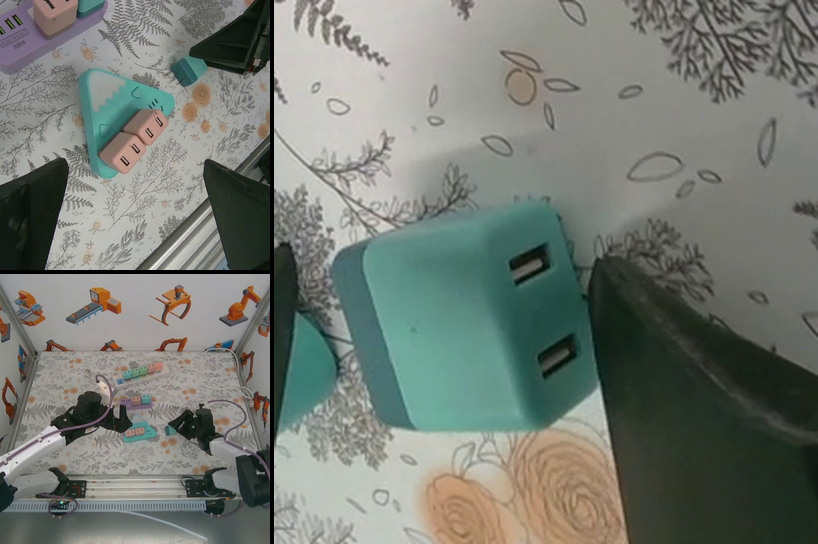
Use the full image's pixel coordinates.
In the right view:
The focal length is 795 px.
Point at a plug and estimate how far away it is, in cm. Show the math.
Location: (468, 345)
Endpoints: (436, 218), (504, 432)
Size in the image = sqrt((504 - 436)**2 + (432 - 218)**2) = 225 px
Actual size ~ 4.1 cm
Distance from the camera = focal length * actual size / size in the image = 795 * 4.1 / 225 = 14.5 cm
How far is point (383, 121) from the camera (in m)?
0.187
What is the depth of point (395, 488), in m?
0.218
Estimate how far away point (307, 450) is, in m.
0.248
